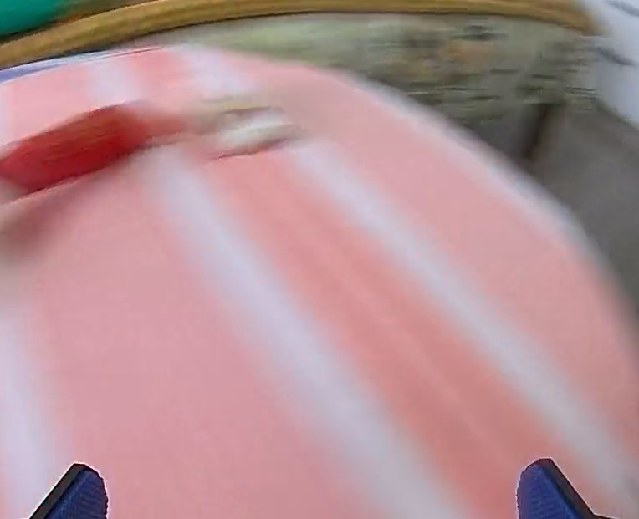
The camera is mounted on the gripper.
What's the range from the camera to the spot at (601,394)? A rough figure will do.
0.20 m.

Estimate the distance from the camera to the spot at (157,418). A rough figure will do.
0.17 m.

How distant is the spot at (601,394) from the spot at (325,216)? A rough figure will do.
0.16 m.

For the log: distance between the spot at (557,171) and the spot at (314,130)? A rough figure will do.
1.27 m.

